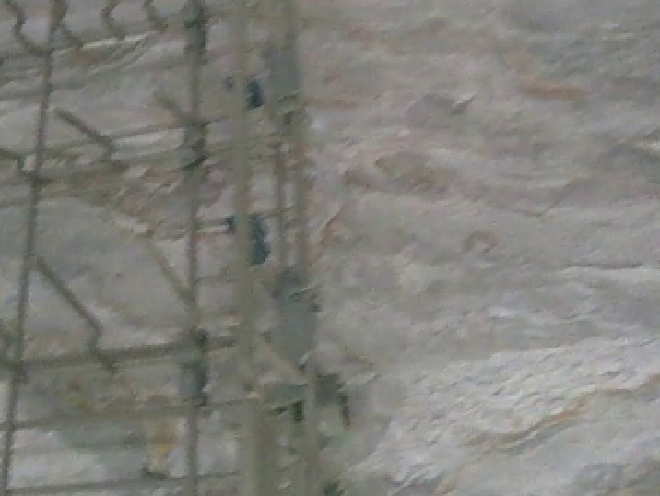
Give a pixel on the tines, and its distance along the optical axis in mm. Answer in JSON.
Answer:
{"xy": [74, 307], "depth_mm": 378}

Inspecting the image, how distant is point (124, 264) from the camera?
0.382m

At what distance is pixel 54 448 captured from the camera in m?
0.350

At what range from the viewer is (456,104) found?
380 mm

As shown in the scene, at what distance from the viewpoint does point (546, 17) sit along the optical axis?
1.277 feet

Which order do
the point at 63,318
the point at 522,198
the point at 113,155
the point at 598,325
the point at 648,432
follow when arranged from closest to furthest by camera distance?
the point at 648,432 → the point at 598,325 → the point at 522,198 → the point at 63,318 → the point at 113,155

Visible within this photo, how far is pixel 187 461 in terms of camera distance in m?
0.336

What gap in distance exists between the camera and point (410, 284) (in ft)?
1.141

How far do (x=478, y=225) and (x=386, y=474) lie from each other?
124mm

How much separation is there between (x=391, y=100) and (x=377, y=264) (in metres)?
0.094

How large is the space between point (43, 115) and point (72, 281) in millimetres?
116

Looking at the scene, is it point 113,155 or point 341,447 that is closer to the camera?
point 341,447

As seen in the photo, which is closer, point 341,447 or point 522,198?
point 341,447

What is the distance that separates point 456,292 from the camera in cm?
34.2

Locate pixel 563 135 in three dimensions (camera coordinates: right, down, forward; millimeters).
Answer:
(116, -56, 362)

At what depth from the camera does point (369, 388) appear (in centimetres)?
33.3

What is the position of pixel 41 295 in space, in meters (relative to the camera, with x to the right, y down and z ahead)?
(-0.156, 0.026, 0.384)

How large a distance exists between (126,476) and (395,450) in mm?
127
